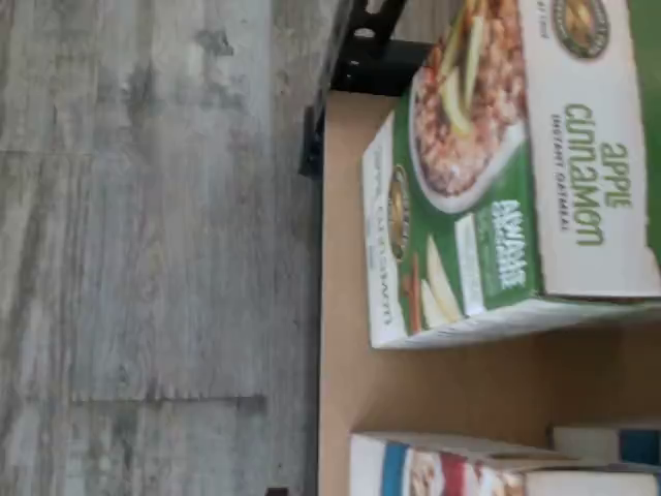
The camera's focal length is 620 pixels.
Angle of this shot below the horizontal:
74 deg
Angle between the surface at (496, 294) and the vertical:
3 deg
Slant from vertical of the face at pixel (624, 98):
84 deg
